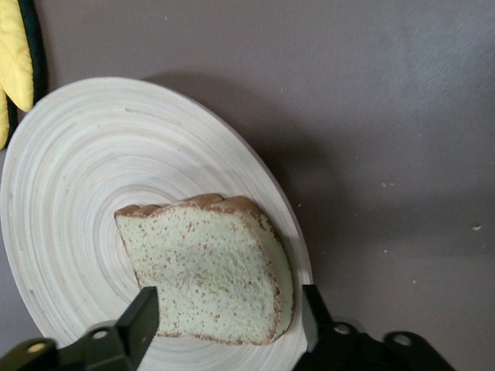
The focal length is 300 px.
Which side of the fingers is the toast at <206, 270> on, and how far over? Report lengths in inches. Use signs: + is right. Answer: -0.8
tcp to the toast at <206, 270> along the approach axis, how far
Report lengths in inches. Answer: 2.0
